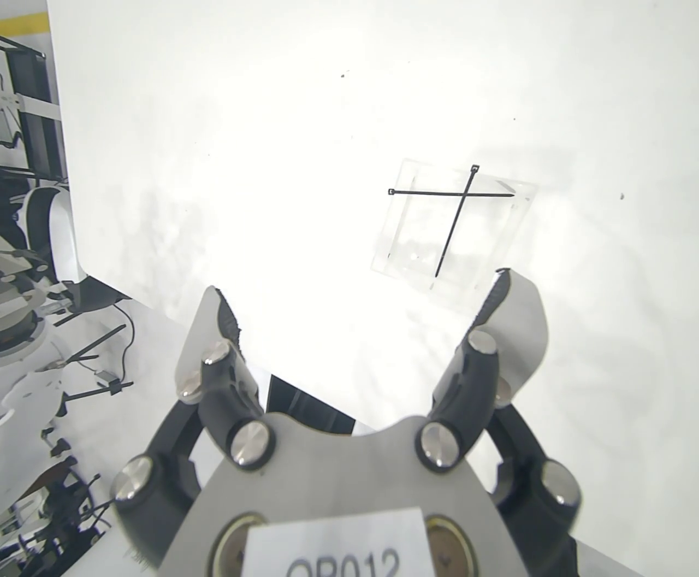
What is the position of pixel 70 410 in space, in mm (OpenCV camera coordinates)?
(-3285, 1577, 2756)

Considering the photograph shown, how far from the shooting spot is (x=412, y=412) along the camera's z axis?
264mm

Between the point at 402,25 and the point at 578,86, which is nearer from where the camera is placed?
the point at 578,86

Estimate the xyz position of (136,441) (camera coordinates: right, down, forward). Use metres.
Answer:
(-2.080, 1.590, 2.284)

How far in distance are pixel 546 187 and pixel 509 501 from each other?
0.208 meters

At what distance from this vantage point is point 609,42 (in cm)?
16.0

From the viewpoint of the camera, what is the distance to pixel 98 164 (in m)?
0.412

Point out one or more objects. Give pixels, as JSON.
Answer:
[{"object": "clear square tray", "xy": [491, 229]}]

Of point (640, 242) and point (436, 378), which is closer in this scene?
point (640, 242)

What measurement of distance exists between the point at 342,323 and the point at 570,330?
0.668 feet

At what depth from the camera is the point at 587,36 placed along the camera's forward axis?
164 mm

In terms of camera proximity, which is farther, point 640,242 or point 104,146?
point 104,146

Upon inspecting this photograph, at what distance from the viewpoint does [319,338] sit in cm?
29.6

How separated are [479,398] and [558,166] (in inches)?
8.01

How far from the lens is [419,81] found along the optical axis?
207 millimetres

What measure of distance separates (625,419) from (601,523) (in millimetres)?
104

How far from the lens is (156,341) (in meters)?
1.761

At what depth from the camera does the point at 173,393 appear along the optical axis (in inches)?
71.78
